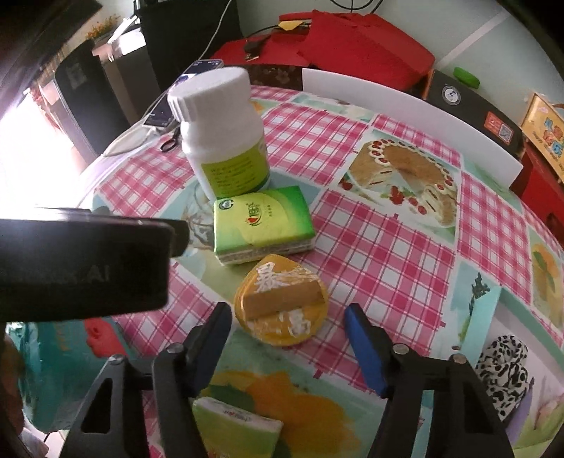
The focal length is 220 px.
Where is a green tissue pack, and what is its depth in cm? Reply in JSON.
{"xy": [263, 224], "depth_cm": 13.2}
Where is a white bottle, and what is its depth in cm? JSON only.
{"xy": [220, 130], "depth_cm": 10.7}
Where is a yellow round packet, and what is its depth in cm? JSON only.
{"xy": [282, 303], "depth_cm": 11.3}
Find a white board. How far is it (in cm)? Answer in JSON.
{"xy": [416, 116], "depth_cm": 23.6}
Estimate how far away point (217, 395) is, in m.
0.10
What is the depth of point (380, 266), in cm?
13.8
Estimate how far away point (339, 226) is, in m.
0.16
